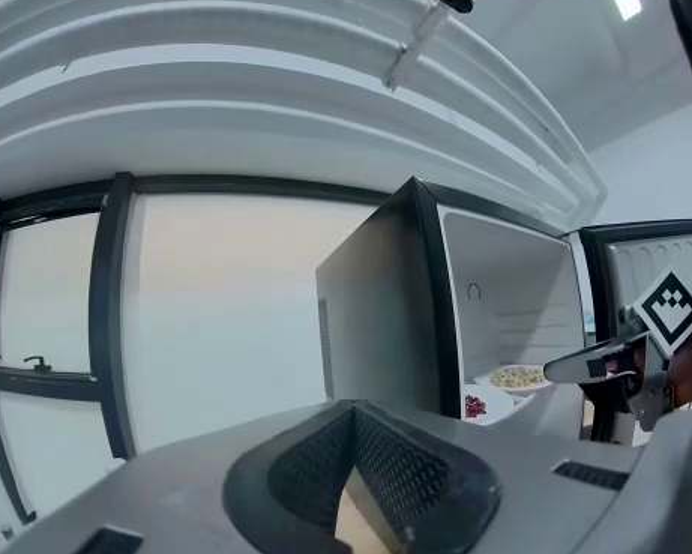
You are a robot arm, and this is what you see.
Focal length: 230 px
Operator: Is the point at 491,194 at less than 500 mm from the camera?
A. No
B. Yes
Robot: A
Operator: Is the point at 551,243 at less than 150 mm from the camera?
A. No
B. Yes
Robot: A
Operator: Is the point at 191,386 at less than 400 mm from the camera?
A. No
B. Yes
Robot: A
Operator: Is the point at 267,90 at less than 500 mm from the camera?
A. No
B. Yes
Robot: A
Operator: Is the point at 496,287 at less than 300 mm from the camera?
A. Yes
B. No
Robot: B
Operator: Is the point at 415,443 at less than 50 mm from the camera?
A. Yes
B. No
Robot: B
